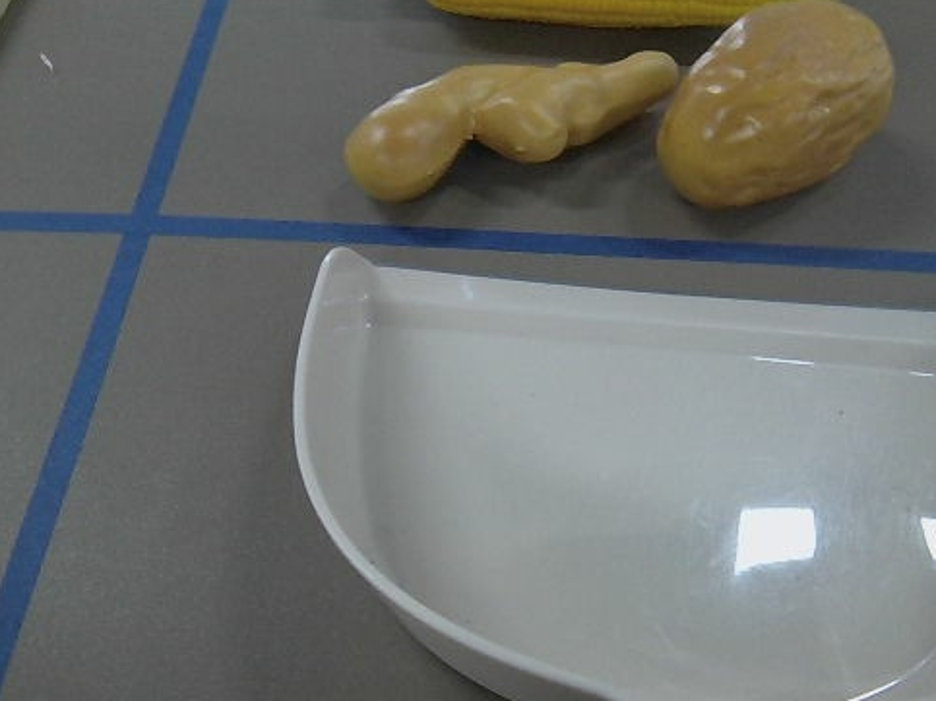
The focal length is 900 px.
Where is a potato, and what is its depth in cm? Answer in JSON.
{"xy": [774, 109], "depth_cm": 30.3}
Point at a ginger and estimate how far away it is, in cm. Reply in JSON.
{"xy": [530, 113], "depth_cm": 33.0}
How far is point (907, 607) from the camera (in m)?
0.26
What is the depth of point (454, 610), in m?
0.26
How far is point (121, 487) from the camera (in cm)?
28.2
